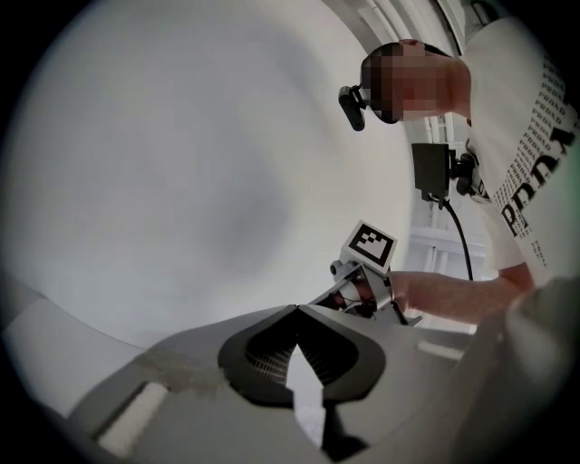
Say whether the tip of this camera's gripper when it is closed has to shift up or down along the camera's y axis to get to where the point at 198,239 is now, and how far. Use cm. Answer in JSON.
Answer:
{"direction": "up", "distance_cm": 4.3}

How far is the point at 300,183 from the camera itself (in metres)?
0.305

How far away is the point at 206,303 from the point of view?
0.660 feet

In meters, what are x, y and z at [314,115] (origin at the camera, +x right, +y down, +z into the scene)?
(0.061, -0.327, 0.308)

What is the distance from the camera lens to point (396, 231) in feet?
2.977

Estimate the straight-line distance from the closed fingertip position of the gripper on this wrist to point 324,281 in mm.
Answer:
329

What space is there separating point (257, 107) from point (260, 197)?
19.1cm

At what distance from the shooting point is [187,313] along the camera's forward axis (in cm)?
18.0

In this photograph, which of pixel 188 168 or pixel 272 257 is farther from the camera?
pixel 272 257

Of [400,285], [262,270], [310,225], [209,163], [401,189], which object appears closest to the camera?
[400,285]

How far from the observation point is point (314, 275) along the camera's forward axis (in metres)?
0.373

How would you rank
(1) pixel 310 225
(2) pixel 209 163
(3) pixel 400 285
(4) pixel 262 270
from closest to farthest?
(3) pixel 400 285 < (2) pixel 209 163 < (4) pixel 262 270 < (1) pixel 310 225

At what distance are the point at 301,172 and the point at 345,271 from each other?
23.6 centimetres

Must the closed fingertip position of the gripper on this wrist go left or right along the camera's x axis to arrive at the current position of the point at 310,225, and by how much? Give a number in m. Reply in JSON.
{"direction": "right", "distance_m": 0.038}

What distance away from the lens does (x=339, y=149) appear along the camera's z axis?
384 millimetres

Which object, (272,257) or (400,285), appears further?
(272,257)

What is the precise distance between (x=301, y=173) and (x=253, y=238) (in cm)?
18.5

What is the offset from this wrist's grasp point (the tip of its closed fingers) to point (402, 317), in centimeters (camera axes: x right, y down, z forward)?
(13.5, 5.6, 2.1)

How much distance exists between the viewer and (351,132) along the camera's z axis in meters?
0.415

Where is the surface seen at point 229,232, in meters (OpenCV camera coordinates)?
(-0.106, -0.002, 0.221)

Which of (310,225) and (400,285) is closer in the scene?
(400,285)

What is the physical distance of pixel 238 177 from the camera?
8.62 inches

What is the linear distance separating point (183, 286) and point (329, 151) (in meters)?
0.466

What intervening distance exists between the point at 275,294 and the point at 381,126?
0.966m

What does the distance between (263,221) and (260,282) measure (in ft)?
0.408

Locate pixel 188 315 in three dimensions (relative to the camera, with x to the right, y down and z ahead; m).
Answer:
(-0.178, 0.143, 0.182)

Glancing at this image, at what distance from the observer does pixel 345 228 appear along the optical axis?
44.5 centimetres
